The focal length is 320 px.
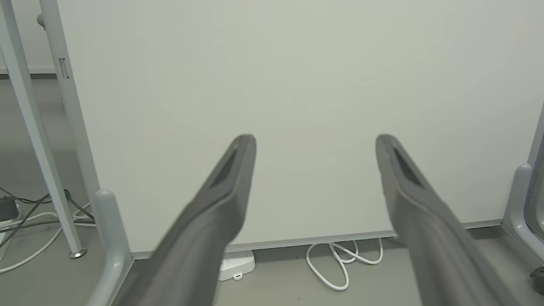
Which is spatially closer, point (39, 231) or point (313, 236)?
point (313, 236)

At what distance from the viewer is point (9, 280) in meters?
0.85

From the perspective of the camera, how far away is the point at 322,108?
2.055 ft

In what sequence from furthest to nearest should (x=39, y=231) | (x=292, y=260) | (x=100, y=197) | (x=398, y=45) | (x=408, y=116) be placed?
(x=39, y=231)
(x=292, y=260)
(x=100, y=197)
(x=408, y=116)
(x=398, y=45)

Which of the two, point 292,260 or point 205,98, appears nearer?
point 205,98

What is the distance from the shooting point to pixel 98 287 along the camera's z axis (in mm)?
701

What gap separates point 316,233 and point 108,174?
461mm

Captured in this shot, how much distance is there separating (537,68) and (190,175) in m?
0.78

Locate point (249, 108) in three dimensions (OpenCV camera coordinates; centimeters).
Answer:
(-4.2, -8.8, 62.9)

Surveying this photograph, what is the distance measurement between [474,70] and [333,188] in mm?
394

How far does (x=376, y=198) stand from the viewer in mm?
720

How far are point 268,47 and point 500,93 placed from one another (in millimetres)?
506

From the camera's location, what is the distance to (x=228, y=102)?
62.4 centimetres

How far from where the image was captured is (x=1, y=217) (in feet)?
3.33

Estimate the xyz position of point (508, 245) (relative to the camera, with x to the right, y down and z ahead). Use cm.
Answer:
(63.3, 25.4, 77.8)

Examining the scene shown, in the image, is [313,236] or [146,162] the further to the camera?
[313,236]

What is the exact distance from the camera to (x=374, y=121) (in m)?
0.64

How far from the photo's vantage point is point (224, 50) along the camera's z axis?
581 millimetres

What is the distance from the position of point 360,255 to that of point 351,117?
1.247 ft

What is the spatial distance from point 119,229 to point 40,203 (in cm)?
52.2

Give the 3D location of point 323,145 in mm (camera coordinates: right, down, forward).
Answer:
(110, -16, 662)

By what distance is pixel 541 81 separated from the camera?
59.2 centimetres

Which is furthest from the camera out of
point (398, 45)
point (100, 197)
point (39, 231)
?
point (39, 231)
